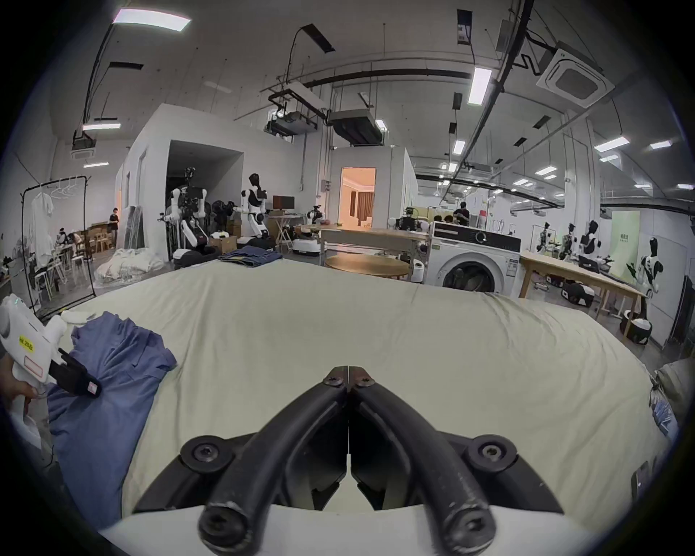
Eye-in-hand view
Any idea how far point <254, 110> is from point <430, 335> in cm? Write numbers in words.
Six hundred seventy-eight centimetres
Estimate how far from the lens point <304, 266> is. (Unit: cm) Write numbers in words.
One hundred centimetres
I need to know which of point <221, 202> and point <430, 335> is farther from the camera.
Point <221, 202>
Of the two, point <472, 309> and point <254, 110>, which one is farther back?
Point <254, 110>
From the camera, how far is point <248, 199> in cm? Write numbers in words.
Three hundred thirty centimetres
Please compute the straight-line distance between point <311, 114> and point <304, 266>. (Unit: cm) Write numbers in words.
Six hundred twenty-eight centimetres
